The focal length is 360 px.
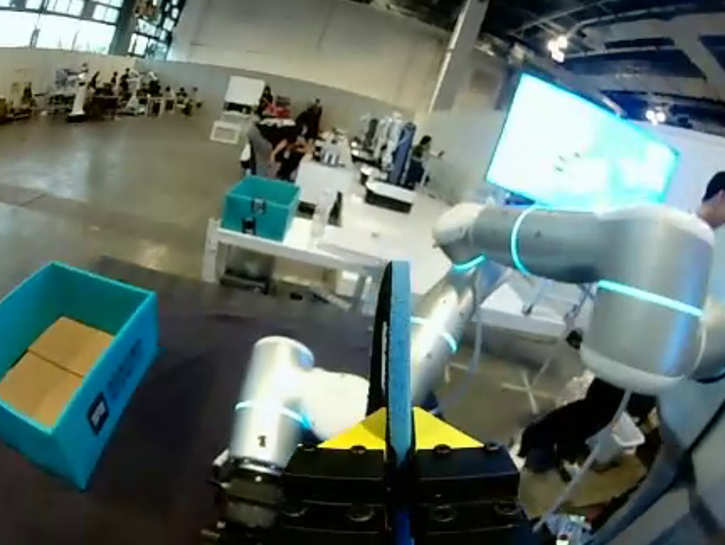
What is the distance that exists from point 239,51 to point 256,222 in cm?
656.3

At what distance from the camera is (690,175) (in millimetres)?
1768

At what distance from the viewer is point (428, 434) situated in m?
0.094

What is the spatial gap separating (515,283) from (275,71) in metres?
5.950

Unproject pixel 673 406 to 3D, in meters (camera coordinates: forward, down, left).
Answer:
(0.373, 0.217, -0.486)

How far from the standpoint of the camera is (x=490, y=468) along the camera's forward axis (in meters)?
0.073

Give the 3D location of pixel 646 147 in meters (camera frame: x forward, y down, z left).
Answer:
(1.355, -0.681, -1.482)

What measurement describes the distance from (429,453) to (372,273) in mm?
1439

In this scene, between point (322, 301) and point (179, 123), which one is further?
point (179, 123)

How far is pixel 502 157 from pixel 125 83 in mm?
8231

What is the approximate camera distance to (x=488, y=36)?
5.619m

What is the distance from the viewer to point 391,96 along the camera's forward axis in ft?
20.788

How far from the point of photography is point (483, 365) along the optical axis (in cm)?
236.2

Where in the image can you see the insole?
(399,333)

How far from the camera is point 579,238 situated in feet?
1.111

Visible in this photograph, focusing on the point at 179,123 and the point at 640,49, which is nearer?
the point at 640,49

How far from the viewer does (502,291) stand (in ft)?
10.890

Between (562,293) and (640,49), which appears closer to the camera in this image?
(562,293)
